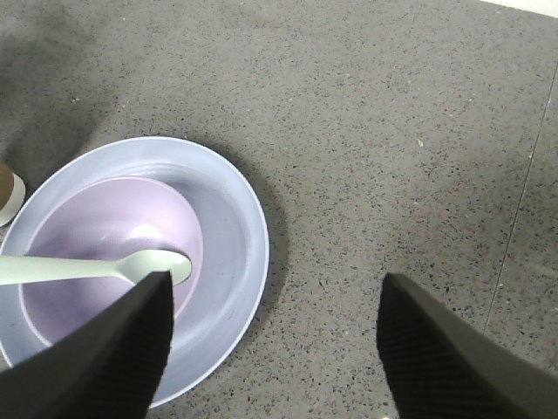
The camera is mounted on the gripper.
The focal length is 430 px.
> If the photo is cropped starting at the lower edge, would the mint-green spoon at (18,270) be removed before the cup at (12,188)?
yes
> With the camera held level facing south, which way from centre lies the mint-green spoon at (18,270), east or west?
east
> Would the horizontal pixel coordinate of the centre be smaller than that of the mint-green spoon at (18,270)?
no
